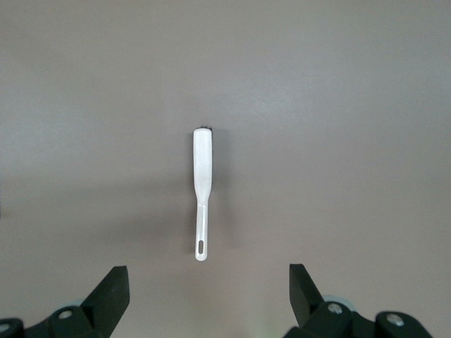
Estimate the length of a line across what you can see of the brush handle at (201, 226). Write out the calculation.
Actual size: about 11.7 cm
Edge pixels: (200, 260), (202, 203)
Apparent size = sqrt((202 - 200)^2 + (260 - 203)^2) = 57 px
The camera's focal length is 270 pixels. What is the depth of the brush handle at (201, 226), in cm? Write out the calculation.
Distance from the camera = focal length * actual size / apparent size = 270 * 11.7 / 57 = 55.4 cm
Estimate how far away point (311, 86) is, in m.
0.589
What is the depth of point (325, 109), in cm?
59.6
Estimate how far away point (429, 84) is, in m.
0.586
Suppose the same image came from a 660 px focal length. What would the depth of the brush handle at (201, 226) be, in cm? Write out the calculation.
Distance from the camera = focal length * actual size / apparent size = 660 * 11.7 / 57 = 135.5 cm
